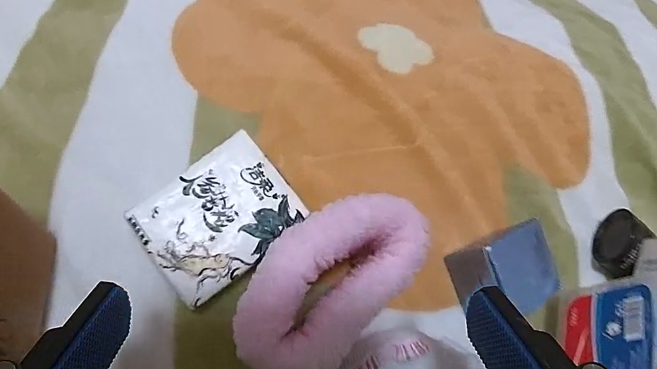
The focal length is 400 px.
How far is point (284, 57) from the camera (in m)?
0.219
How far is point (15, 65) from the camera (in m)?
0.217
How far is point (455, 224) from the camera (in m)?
0.183
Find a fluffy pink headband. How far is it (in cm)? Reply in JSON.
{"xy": [381, 232], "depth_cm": 13.1}
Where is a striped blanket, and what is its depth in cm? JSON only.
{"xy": [91, 6], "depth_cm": 25.4}
